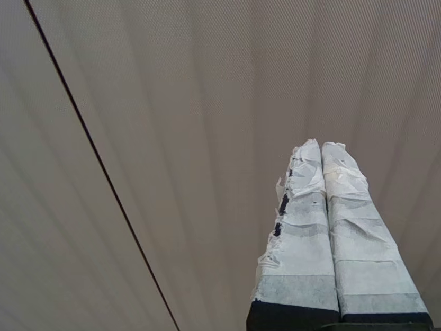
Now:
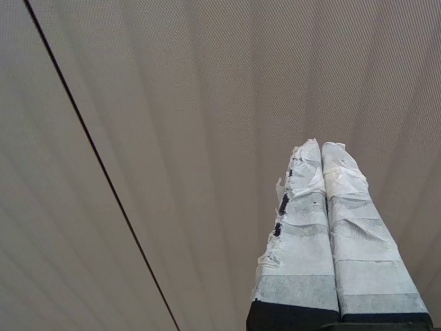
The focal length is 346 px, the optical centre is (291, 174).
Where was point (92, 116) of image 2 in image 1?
[93, 116]
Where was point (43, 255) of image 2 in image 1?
[43, 255]
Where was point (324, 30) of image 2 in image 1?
[323, 31]
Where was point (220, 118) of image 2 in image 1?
[220, 118]
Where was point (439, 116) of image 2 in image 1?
[438, 116]
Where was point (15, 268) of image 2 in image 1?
[14, 268]
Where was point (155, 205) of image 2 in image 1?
[155, 205]
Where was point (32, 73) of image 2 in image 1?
[33, 73]
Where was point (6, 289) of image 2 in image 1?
[6, 290]
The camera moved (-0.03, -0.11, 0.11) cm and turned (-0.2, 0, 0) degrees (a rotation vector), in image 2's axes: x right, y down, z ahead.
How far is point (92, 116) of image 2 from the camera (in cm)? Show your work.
Match in image 1: (93, 116)
Lens distortion: small
Without the rotation = (93, 116) rotated by (0.2, 0, 0) degrees = (93, 115)
Shift in x = 93 − 92 = 1 px, too small to triangulate
Estimated depth ≈ 30.2 cm
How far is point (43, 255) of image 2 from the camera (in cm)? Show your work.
Match in image 1: (43, 255)
Lens distortion: small
Without the rotation = (43, 255) rotated by (0.2, 0, 0) degrees = (43, 254)
Shift in y = 254 − 255 = -1 px, too small to triangulate
Estimated depth ≈ 45.9 cm
